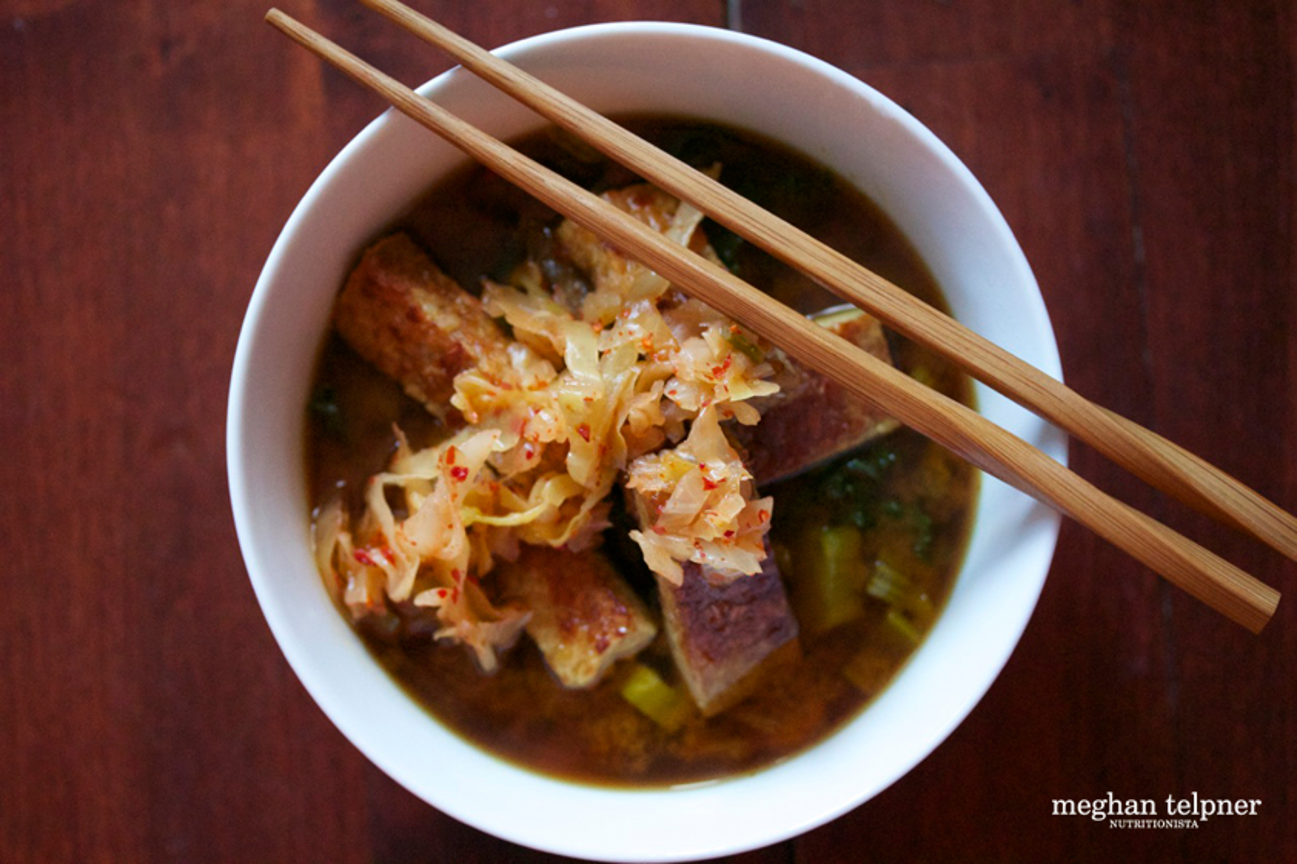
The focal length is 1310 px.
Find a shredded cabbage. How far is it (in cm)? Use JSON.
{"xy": [569, 444], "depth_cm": 25.7}
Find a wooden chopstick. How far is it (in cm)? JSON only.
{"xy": [837, 356], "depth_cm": 24.4}
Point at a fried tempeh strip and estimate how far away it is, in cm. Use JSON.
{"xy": [415, 322], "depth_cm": 27.5}
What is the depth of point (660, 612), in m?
0.290
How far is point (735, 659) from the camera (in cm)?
28.1
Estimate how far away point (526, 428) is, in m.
0.257
